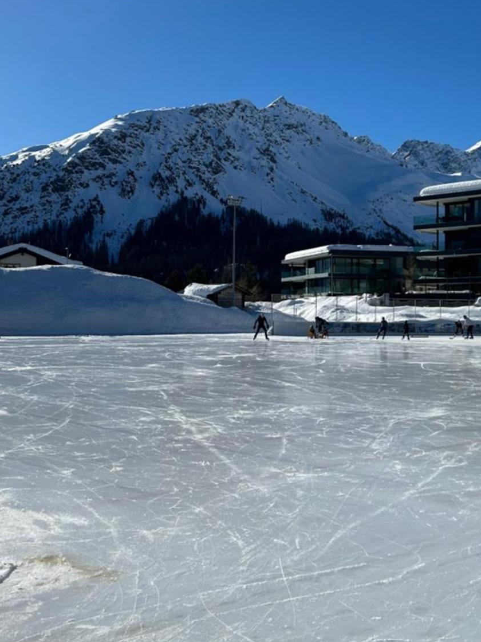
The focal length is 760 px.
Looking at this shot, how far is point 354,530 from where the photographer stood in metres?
5.20

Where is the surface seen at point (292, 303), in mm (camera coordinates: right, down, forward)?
(3979, -1389, 58053)

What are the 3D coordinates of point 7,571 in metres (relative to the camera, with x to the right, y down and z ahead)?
(-1.28, 1.37, 4.24)

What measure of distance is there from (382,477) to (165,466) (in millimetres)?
1963

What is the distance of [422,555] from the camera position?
4.71 metres

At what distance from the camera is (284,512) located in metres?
5.62

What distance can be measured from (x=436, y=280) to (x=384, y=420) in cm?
5480

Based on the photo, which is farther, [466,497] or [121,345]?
[121,345]

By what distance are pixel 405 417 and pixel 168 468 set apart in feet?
14.7

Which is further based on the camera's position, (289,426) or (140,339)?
(140,339)

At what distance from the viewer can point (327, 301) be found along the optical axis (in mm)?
58276

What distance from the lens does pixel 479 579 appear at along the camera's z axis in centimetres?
429

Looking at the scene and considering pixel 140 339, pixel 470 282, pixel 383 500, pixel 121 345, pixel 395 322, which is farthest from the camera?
pixel 470 282

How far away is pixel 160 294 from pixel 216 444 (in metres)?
34.6

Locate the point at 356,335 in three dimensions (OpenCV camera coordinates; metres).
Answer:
(6.44, 0.76, 42.64)

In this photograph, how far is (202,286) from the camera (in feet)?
215

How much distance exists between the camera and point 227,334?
4089 centimetres

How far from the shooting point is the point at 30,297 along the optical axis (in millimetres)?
38985

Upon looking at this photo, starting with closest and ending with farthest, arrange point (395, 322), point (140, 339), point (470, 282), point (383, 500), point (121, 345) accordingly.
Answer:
point (383, 500)
point (121, 345)
point (140, 339)
point (395, 322)
point (470, 282)

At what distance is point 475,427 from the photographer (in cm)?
970

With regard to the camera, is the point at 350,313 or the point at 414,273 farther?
the point at 414,273

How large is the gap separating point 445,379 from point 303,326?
27293 millimetres

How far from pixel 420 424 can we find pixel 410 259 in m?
70.5
